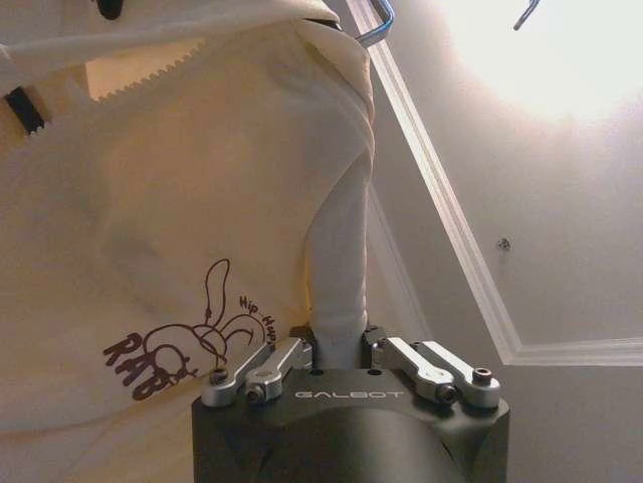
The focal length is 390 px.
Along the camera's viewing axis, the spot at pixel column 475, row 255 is 2.166 metres out.
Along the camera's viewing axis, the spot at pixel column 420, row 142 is 2.271 metres out.
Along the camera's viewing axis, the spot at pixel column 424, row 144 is 2.266 metres out.
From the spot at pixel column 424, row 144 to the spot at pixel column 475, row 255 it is 0.693 metres.
